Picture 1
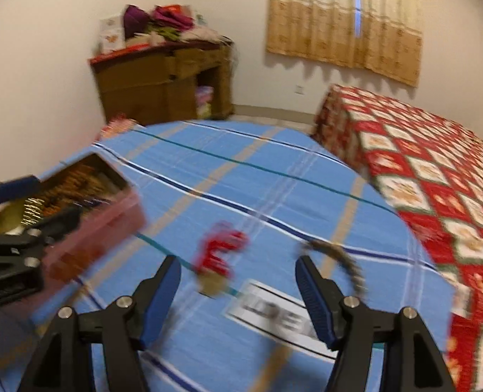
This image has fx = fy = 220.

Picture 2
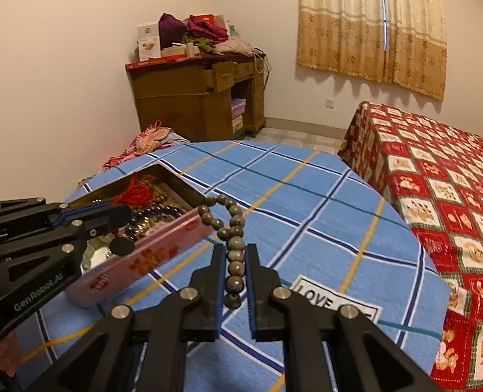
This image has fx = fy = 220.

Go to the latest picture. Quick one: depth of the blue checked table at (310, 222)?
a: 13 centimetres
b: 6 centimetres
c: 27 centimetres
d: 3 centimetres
c
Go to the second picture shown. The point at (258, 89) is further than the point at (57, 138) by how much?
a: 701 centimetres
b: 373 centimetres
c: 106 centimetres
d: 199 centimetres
c
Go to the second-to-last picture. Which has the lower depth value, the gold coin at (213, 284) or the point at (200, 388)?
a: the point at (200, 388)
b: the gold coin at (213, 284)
a
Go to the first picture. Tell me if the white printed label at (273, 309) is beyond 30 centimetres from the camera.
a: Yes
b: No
b
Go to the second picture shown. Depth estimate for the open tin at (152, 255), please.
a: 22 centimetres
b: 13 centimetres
a
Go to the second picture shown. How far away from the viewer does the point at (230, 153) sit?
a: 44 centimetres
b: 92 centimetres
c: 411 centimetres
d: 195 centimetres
a
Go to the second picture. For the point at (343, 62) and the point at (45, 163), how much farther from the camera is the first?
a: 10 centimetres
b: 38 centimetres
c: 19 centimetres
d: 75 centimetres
d
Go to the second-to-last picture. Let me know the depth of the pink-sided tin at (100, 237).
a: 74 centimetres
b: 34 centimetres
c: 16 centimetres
c
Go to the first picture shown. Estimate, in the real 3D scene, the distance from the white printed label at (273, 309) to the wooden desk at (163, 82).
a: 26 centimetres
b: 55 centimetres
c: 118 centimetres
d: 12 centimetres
c
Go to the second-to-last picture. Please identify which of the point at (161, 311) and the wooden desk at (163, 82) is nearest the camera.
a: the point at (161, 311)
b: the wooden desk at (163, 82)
a
